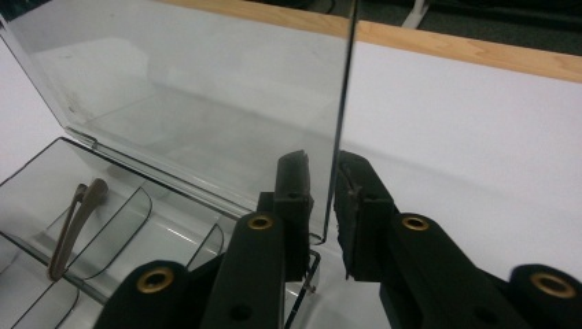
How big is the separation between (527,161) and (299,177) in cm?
20.0

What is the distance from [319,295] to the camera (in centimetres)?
16.2

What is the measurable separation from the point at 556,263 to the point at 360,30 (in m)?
0.284

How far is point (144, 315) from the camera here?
4.9 centimetres

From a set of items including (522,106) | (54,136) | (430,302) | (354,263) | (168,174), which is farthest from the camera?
(54,136)

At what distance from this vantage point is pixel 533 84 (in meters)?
0.251

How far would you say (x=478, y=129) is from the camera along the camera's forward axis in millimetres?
225

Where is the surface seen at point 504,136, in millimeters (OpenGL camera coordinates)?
(158, 21, -219)

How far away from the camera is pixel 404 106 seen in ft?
0.806

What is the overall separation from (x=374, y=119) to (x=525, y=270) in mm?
191

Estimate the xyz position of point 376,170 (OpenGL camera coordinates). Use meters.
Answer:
(0.060, -0.005, -0.209)

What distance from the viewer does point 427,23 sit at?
142.5cm

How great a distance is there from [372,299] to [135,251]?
5.66 inches

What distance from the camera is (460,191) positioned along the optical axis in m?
0.195

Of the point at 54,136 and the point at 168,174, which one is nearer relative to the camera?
the point at 168,174

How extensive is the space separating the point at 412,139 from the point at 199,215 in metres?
0.161

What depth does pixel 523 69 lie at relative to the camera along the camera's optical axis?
289mm

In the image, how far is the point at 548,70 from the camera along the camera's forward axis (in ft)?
0.932

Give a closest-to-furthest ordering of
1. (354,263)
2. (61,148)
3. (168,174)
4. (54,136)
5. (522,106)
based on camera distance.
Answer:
1. (354,263)
2. (168,174)
3. (61,148)
4. (522,106)
5. (54,136)

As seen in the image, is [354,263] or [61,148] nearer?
[354,263]

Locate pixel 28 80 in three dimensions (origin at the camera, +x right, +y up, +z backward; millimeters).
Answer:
(-278, 89, -314)

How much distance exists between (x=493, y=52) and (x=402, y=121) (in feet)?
0.542

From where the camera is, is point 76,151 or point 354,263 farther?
point 76,151
